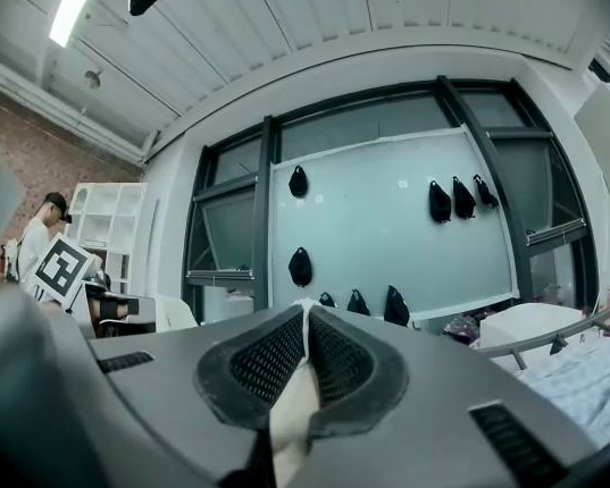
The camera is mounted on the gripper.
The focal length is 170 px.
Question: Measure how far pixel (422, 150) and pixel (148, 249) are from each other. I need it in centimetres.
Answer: 246 cm

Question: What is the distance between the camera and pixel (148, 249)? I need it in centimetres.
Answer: 132 cm

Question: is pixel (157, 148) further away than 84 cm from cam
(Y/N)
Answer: Y

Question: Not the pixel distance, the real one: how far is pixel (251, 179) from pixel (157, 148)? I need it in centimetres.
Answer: 172 cm

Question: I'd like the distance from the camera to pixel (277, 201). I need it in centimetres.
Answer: 131 cm

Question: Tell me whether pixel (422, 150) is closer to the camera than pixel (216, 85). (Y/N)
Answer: Y

